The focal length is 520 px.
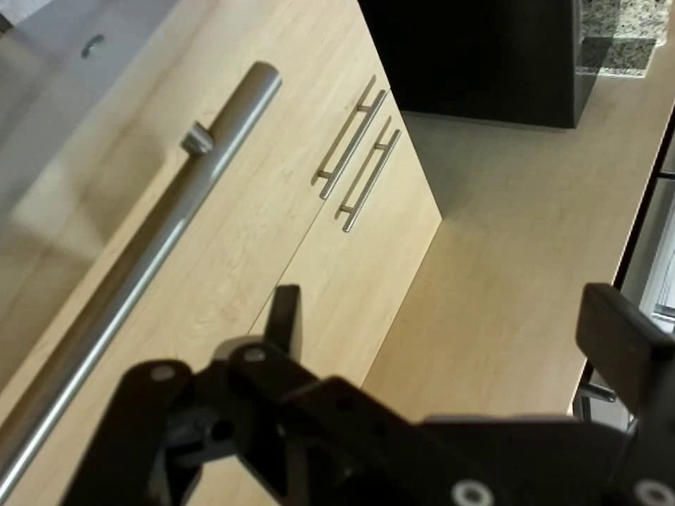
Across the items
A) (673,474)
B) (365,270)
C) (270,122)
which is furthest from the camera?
(365,270)

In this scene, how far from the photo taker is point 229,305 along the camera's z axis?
2.081ft

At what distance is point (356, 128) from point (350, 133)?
14mm

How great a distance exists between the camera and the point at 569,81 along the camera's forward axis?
3.185 feet

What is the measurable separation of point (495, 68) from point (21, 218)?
0.887m

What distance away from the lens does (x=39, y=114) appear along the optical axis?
41.1cm

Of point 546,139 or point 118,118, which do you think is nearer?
point 118,118

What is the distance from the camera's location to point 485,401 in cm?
90.2

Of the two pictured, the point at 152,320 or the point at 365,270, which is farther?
the point at 365,270

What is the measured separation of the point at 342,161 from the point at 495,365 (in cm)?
47.4

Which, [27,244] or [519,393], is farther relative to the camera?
[519,393]

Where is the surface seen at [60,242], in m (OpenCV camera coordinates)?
(-0.239, -0.009, 0.448)

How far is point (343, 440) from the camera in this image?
83 millimetres

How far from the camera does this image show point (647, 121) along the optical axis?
1047 millimetres

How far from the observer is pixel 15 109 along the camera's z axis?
1.301 ft

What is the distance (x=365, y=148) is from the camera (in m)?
0.779

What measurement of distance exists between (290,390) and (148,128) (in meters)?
0.446

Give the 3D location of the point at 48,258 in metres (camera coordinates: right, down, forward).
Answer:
(-0.246, 0.005, 0.444)

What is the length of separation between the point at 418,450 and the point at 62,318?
46.9 cm

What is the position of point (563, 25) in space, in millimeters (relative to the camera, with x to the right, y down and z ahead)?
(387, -390, 878)

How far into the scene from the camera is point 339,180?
0.747 m

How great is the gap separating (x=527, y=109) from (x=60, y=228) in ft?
3.067

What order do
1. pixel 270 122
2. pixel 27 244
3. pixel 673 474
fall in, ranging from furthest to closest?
pixel 270 122, pixel 27 244, pixel 673 474
